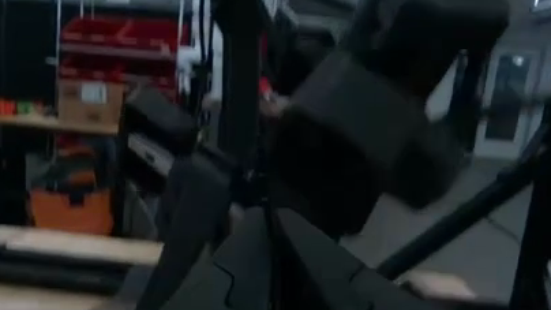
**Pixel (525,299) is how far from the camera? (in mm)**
548mm.

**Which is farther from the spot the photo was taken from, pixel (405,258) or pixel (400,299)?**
Pixel (405,258).

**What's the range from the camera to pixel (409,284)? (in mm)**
655mm.

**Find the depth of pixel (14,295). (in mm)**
503mm.

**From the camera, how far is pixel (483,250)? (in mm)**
3379mm.

